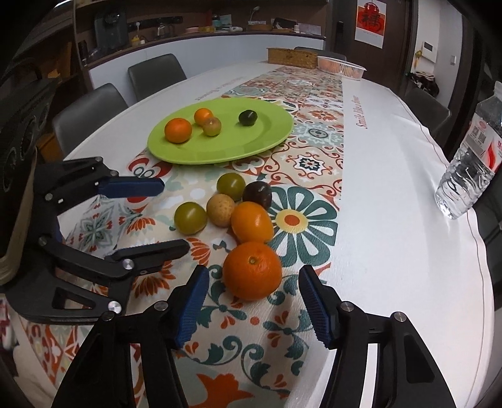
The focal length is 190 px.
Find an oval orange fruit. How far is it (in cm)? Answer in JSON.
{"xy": [251, 221], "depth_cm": 13.9}
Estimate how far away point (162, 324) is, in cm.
6.5
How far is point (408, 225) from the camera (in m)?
0.165
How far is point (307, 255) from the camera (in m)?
0.150
